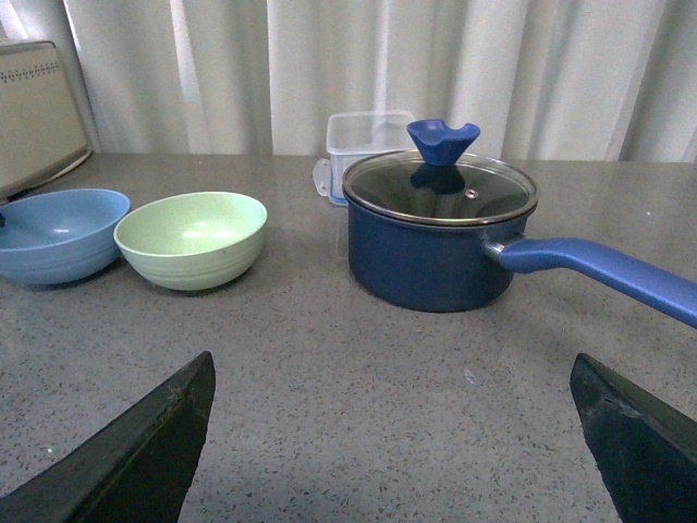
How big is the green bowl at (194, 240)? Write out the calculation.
Real size ≈ 12.4 cm
Edges: (115, 241), (263, 241)
Apparent size = 263 − 115 = 148 px
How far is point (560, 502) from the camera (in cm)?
22.6
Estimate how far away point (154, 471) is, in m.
0.074
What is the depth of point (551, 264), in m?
0.281
